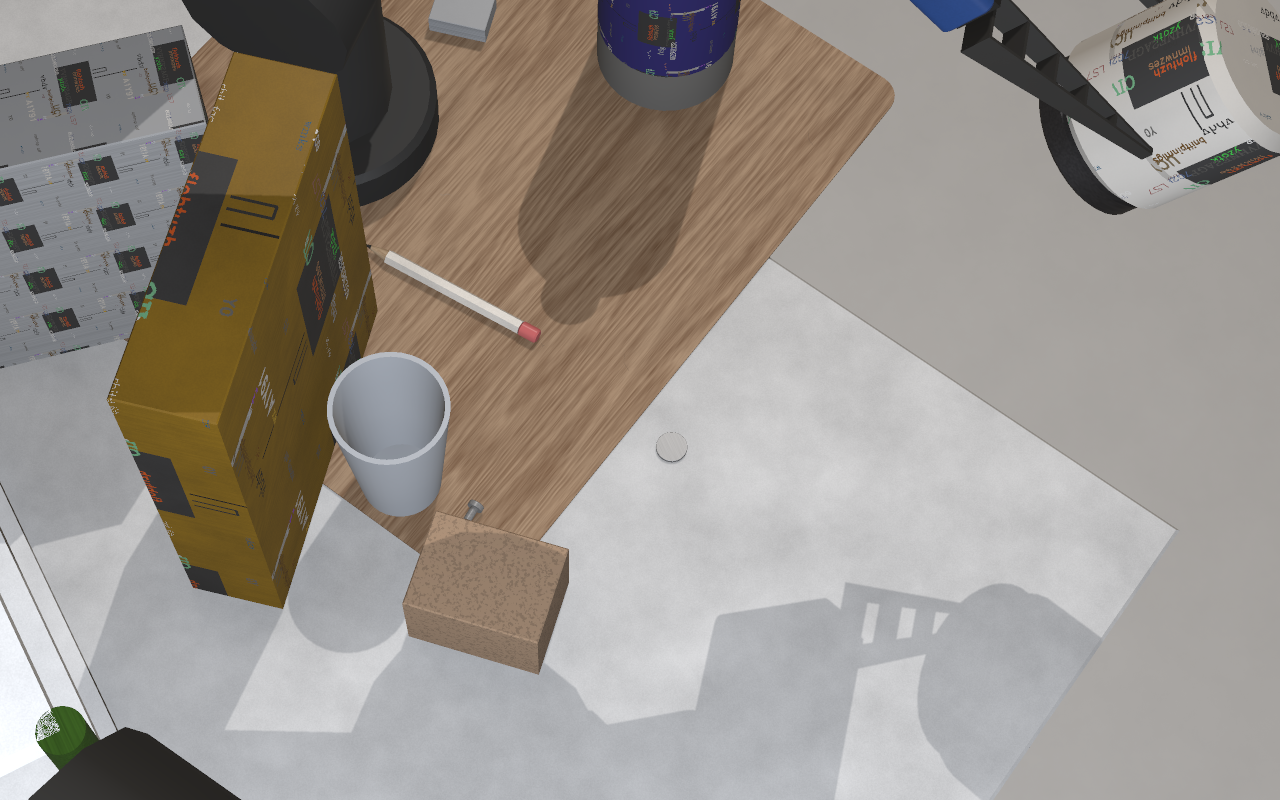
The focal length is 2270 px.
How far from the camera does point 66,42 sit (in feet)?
4.740

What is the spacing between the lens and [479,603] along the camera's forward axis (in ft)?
4.062

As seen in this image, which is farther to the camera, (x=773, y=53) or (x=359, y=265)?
(x=773, y=53)

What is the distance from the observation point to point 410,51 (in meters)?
1.407

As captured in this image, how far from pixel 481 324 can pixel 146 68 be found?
27.8 cm

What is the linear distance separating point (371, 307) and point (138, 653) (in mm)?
244

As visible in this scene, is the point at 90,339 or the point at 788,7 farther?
the point at 788,7

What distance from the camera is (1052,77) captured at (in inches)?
39.60

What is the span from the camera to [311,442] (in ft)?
4.160

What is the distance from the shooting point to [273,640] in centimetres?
128.9

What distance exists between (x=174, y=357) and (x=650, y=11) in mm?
412

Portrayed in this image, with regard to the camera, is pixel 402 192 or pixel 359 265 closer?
pixel 359 265

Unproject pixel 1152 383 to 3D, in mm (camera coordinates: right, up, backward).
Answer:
(497, 16, -2199)

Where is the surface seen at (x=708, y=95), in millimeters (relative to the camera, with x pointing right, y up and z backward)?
(43, 193, -1437)

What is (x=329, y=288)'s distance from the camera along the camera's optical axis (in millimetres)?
1223

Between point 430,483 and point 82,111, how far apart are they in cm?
28.3

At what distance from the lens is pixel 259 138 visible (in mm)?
1111

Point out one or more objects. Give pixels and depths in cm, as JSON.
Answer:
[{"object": "box", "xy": [486, 592], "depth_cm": 124.1}, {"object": "cup", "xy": [392, 426], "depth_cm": 131.5}]
